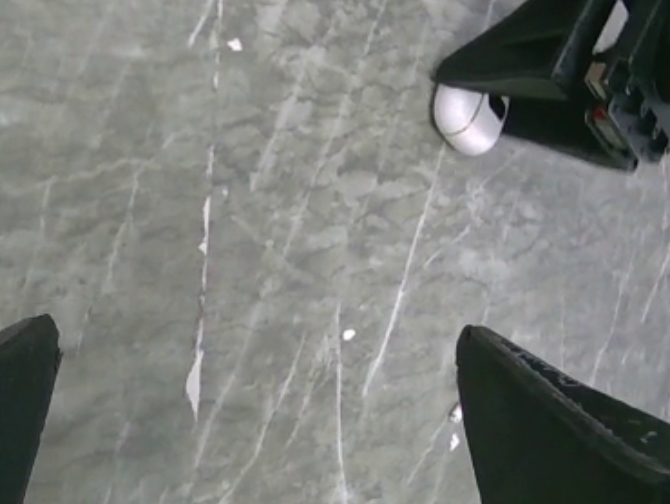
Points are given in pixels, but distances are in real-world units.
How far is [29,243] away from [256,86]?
0.386 feet

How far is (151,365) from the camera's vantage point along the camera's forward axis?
0.267 m

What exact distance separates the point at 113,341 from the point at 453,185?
214mm

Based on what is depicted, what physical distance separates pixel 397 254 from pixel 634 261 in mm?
272

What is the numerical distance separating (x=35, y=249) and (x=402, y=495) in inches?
9.08

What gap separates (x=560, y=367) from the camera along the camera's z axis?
0.480m

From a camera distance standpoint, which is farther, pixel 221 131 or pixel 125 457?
pixel 221 131

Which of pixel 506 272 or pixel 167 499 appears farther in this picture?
pixel 506 272

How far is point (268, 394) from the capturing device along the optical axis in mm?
307

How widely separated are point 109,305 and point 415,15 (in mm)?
222

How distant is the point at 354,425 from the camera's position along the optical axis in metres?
0.344

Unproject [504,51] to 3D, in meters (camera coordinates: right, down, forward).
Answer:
(0.081, -0.096, 0.347)

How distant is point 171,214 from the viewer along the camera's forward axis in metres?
0.272

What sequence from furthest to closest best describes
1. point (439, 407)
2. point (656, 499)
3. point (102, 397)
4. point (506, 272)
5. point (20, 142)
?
point (506, 272), point (439, 407), point (102, 397), point (20, 142), point (656, 499)

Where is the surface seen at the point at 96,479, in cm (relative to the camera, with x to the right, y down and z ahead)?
(-8.7, 8.3, 25.2)

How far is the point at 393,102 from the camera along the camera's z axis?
0.361 m

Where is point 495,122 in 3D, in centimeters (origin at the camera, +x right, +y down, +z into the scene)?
(8.7, -7.0, 39.3)

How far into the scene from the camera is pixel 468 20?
40.3 centimetres

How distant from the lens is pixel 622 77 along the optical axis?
1.003 feet

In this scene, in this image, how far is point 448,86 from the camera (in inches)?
14.64

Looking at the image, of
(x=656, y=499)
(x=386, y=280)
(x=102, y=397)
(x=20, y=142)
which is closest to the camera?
(x=656, y=499)

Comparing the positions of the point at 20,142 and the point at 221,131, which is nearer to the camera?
the point at 20,142
